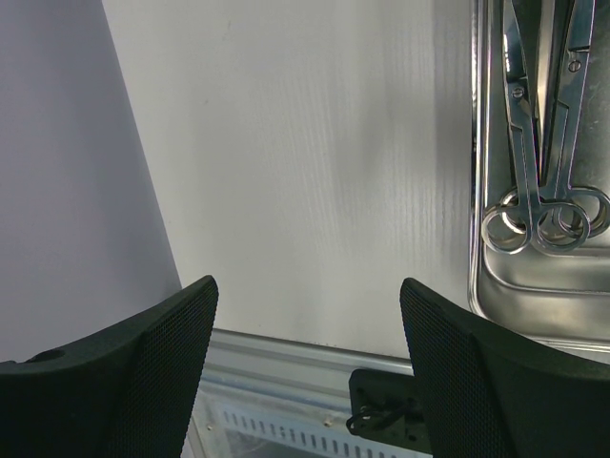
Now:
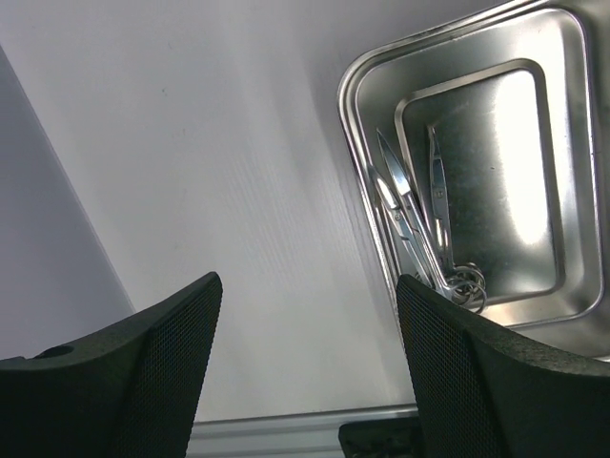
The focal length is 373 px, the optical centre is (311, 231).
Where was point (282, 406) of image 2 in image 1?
[293, 331]
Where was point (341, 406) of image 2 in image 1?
[362, 347]
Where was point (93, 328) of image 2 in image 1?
[106, 194]
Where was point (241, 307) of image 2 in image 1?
[268, 197]
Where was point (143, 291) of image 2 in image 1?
[162, 158]
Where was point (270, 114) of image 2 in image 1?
out of view
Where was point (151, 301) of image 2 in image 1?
[169, 172]
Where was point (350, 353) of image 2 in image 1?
[388, 283]
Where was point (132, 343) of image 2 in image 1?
on the gripper
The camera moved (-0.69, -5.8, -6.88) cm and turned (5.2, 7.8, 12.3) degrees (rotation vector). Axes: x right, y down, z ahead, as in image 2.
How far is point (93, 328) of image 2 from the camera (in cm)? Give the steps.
Match in image 1: (106, 194)
Lens distortion: small
Without the rotation = (106, 194) rotated by (-5.2, -7.8, -12.3) degrees = (34, 280)
Parallax in x = 34 - 93 = -59 px
Pixels from centre = 34 - 311 = -277 px
Depth = (focal length × move right - pixels from centre × move ahead) / parallax = (373 × (-0.69) - (-277) × (-6.88)) / (-59) = (-257.37 - 1905.76) / (-59) = -2163.13 / (-59) = 36.7 cm
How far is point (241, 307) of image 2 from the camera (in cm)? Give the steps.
Match in image 1: (268, 197)
Lens distortion: small
Without the rotation = (268, 197) rotated by (-5.2, -7.8, -12.3) degrees = (213, 246)
Parallax in y = 246 - 307 = -61 px
Pixels from centre = 246 - 231 = 15 px
Depth = (focal length × move down - pixels from centre × move ahead) / parallax = (373 × (-5.8) - 15 × (-6.88)) / (-61) = (-2163.4 - (-103.2)) / (-61) = -2060.2 / (-61) = 33.8 cm
